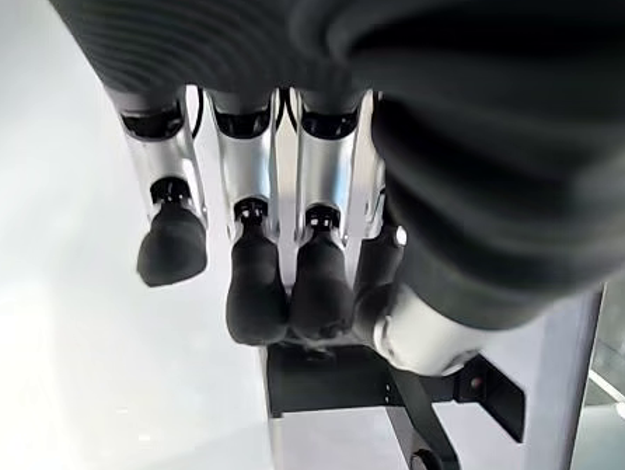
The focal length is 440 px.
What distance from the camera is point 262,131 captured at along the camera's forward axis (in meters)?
0.142

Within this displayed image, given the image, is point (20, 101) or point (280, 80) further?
point (20, 101)

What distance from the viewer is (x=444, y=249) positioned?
7.4 cm

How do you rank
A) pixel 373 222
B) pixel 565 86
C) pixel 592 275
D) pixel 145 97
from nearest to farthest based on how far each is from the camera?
pixel 565 86
pixel 592 275
pixel 145 97
pixel 373 222

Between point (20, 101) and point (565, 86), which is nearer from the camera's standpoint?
point (565, 86)

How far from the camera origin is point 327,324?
12.7 centimetres

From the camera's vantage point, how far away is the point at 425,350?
0.341 ft

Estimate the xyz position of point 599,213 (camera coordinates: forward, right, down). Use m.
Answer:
(0.057, 0.036, -0.002)

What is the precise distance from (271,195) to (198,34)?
94 mm

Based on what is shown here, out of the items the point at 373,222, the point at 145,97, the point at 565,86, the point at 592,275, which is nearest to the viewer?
the point at 565,86

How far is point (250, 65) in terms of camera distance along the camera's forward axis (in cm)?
7.5

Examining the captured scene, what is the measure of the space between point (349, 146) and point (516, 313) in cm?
7.8

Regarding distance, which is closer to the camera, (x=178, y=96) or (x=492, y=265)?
(x=492, y=265)

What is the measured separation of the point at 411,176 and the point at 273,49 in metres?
0.029

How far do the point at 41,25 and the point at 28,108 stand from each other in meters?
0.032

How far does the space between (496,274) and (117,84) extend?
7.9 cm

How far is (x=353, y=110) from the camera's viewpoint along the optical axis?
0.430 feet

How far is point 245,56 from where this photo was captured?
2.88 inches

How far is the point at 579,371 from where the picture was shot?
544mm

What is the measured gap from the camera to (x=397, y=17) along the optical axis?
0.176 feet

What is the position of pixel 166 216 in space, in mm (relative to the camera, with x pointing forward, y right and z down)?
(134, -45, -5)

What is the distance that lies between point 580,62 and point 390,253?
98 millimetres

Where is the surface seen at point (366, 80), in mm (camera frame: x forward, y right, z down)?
(64, 8, -22)
